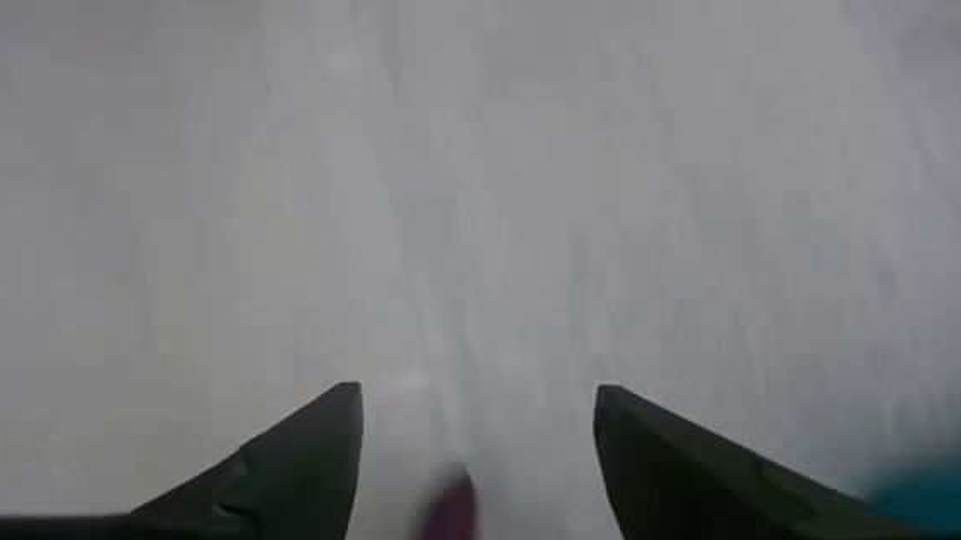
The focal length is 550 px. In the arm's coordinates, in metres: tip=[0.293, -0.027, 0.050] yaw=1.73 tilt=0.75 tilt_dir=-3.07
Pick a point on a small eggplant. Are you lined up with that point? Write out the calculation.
Small eggplant: at (443, 537)
Where the gripper would land if it went straight down: (452, 441)
Gap right in the picture ≈ -0.003 m
Gap up in the picture ≈ -0.026 m
Picture right, in the arm's axes = (cos(yaw), sin(yaw)) = (cos(1.73), sin(1.73)) = (-0.159, 0.987)
Picture up, in the arm's axes = (-sin(yaw), cos(yaw)) = (-0.987, -0.159)
Move = gap right × picture right + gap up × picture up = -0.003 × (-0.159, 0.987) + (-0.026) × (-0.987, -0.159) = (0.026, 0.001) m
Goal = tip + move = (0.293, -0.027) + (0.026, 0.001) = (0.319, -0.026) m
Length of the move = √(0.026² + 0.001²) = 0.026 m
Lined up (within 0.02 m)? 0.026 ≥ 0.02, so no
